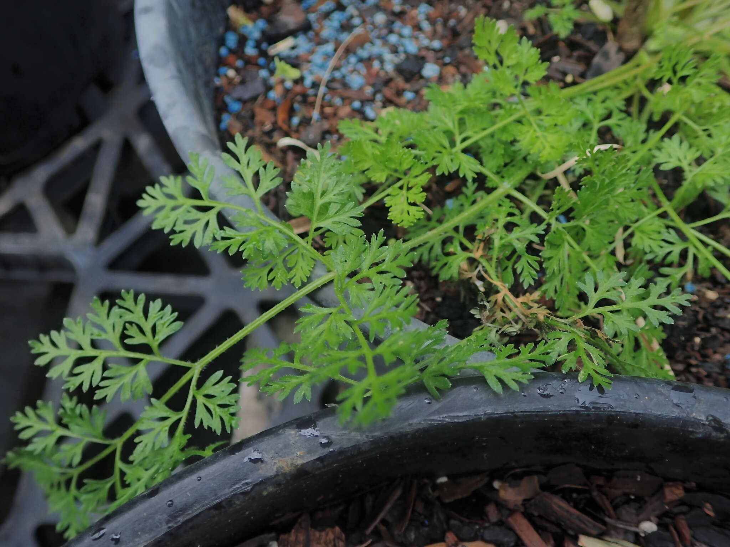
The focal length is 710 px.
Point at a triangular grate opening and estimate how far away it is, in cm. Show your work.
Pixel: (125, 190)
Opposite edges: (102, 240), (135, 152)
Size in the image = sqrt((135 - 102)**2 + (240 - 152)**2) = 94 px
Actual size ~ 4.8 cm
Depth = focal length * actual size / size in the image = 710 * 4.8 / 94 = 36.3 cm
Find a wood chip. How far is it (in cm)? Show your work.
Pixel: (565, 514)
Opposite edges: (533, 499), (602, 532)
Size in the image = sqrt((602 - 533)**2 + (532 - 499)**2) = 76 px
Actual size ~ 2.6 cm
Depth = focal length * actual size / size in the image = 710 * 2.6 / 76 = 24.3 cm
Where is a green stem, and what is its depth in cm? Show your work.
Pixel: (263, 319)
Opposite edges: (196, 365), (333, 272)
Size in the image = sqrt((333 - 196)**2 + (365 - 272)**2) = 166 px
Actual size ~ 5.1 cm
Depth = focal length * actual size / size in the image = 710 * 5.1 / 166 = 21.8 cm
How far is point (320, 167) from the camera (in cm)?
21.6
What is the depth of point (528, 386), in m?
0.207
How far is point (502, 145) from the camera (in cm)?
25.0
